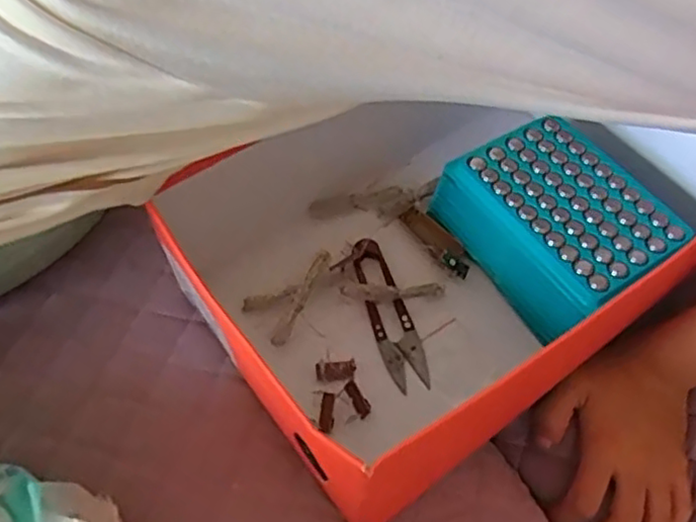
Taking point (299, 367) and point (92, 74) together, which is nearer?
point (92, 74)

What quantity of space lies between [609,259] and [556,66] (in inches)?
6.14

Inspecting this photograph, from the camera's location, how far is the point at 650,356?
1.265 ft

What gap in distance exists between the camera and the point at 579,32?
0.227m

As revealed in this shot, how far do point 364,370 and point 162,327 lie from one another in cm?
12.5

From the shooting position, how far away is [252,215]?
430mm

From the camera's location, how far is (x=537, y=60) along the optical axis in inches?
9.36

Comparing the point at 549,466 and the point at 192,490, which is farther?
the point at 549,466

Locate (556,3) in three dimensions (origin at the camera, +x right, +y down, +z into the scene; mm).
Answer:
(69, -86, 216)

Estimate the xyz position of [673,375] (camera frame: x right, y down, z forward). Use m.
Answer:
(0.195, 0.069, 0.386)

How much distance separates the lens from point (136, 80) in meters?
0.215

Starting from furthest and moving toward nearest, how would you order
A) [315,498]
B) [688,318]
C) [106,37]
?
[688,318] → [315,498] → [106,37]

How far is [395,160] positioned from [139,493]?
0.863ft

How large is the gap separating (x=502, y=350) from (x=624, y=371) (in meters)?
0.076

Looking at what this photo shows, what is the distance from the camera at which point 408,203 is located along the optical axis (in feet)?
1.463

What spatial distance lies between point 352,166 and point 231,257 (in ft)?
0.333

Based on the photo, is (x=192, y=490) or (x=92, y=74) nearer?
(x=92, y=74)

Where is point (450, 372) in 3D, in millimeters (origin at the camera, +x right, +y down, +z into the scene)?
(60, 66, 386)

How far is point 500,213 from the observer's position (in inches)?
15.45

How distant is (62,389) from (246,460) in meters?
0.115

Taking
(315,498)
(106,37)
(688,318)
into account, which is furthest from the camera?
(688,318)

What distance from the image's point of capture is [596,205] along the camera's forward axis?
1.258 ft

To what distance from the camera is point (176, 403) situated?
37.1cm
